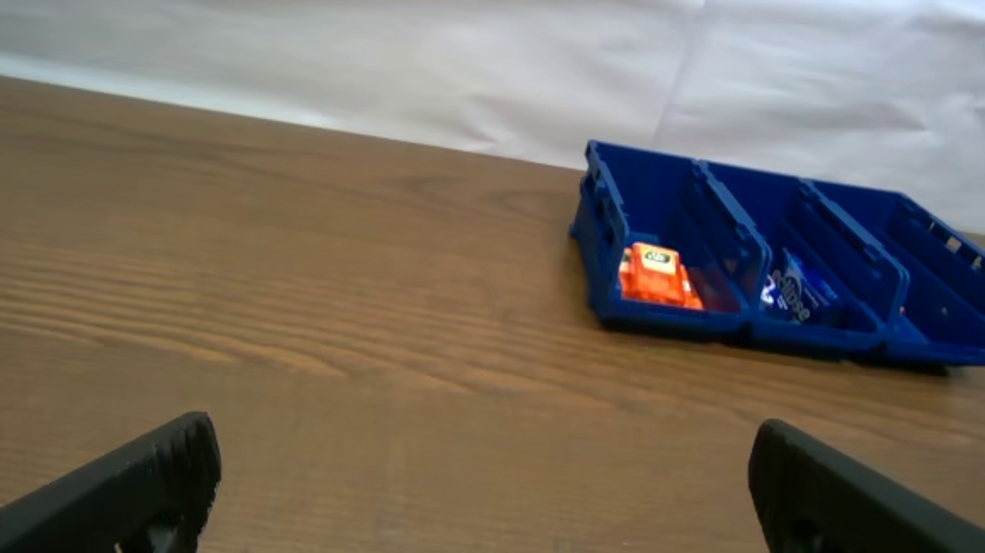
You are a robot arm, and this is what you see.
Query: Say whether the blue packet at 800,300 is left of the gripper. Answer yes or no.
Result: no
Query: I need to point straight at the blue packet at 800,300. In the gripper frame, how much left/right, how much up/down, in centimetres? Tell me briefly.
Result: Shift 22.2 centimetres to the right and 14.0 centimetres down.
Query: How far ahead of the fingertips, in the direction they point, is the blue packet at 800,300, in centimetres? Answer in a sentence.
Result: The forward distance from the fingertips along the tool axis to the blue packet at 800,300 is 28.7 centimetres.
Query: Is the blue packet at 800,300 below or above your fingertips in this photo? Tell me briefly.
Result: The blue packet at 800,300 appears above the fingertips in the photo.
